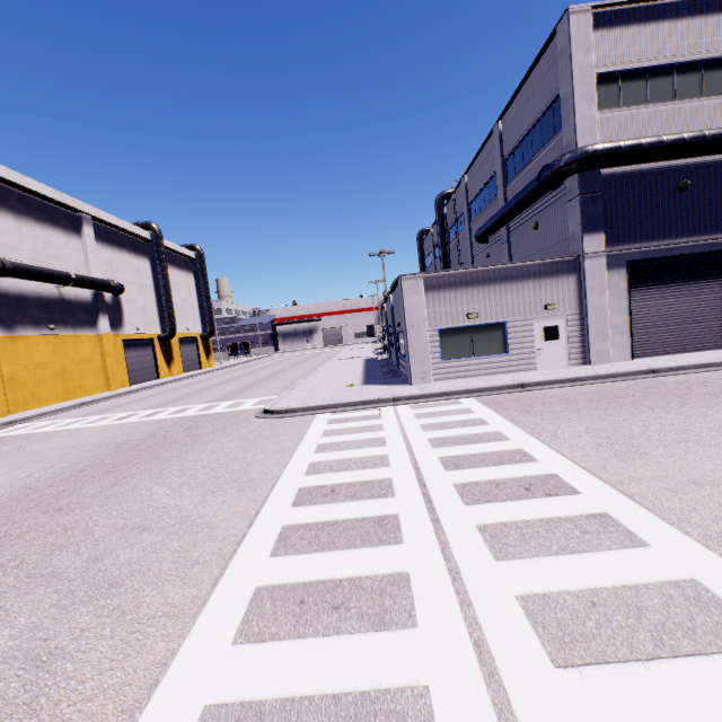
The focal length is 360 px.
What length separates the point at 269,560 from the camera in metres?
4.93

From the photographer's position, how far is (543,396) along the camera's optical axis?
12.5 meters

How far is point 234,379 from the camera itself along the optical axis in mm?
31797

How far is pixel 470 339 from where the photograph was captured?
16469 mm

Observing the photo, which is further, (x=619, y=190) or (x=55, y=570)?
(x=619, y=190)

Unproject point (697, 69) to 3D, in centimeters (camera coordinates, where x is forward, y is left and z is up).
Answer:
(1537, -1433, 1241)

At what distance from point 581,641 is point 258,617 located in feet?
10.4

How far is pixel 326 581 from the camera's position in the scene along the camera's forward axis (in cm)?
437

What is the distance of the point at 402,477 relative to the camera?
7.12 metres

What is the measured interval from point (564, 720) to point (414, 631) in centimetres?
131

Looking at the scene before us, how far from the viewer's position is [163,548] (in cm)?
553

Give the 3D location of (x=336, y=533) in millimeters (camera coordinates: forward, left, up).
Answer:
(5414, 364, -2580)

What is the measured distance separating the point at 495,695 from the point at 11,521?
9.09m

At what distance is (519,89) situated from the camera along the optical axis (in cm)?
1992

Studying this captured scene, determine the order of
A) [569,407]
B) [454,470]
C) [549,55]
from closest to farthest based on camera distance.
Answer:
[454,470] < [569,407] < [549,55]

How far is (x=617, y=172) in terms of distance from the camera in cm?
1564

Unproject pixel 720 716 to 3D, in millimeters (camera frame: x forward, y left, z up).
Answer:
(2525, -2514, -2490)

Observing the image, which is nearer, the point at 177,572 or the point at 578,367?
the point at 177,572

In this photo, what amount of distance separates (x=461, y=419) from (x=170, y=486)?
7.86m

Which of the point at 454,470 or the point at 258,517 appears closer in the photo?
the point at 258,517

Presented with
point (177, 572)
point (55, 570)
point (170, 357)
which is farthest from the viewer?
point (170, 357)

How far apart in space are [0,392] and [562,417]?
29.6m

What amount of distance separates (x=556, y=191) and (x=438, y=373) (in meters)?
10.8
